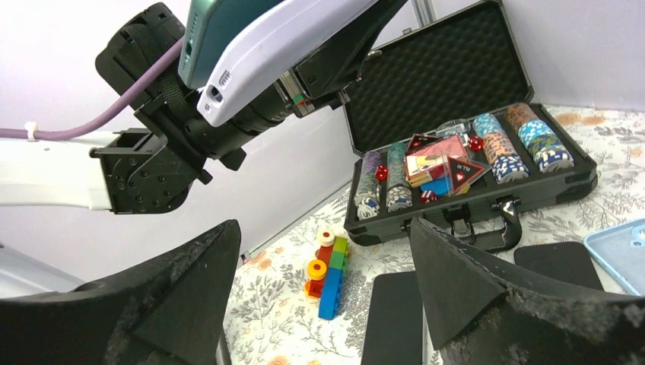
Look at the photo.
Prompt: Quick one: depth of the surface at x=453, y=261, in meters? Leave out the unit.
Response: 0.098

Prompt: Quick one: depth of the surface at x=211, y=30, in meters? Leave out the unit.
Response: 0.101

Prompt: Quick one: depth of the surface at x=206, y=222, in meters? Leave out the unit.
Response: 0.704

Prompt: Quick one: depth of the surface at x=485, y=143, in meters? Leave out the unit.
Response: 0.496

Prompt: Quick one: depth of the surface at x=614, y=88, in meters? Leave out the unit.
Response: 0.521

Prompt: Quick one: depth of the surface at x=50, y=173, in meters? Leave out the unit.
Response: 0.259

